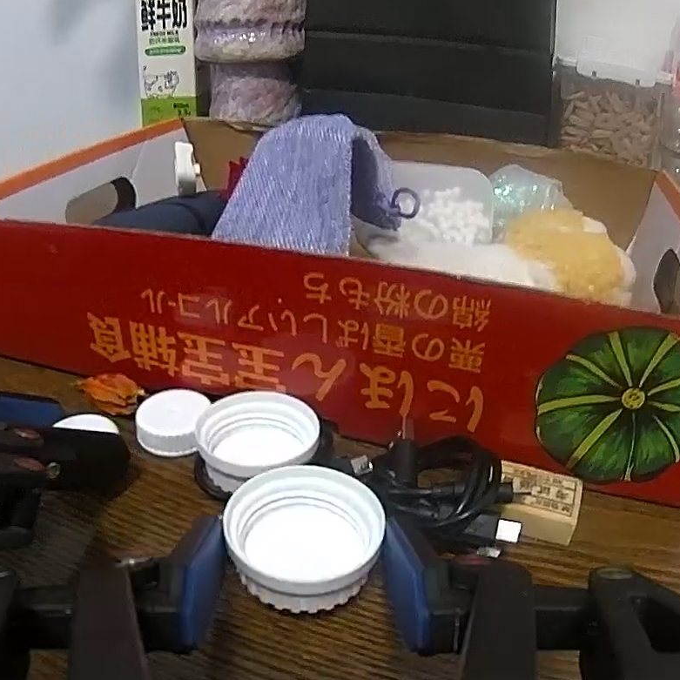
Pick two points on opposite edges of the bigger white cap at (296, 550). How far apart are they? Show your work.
Real span ≈ 3.6 cm
Edge pixels: (280, 609), (321, 466)
Span in pixels = √((321 − 280)² + (609 − 466)²) = 149 px
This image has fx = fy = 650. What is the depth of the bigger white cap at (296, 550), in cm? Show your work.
Distance from the camera = focal length × real span / span in pixels = 650 × 3.6 / 149 = 15.7 cm
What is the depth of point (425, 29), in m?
0.55
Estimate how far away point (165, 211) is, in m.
0.31
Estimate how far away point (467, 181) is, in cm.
27.8
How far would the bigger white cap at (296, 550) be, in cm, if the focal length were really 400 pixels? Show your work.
Distance from the camera = focal length × real span / span in pixels = 400 × 3.6 / 149 = 9.7 cm
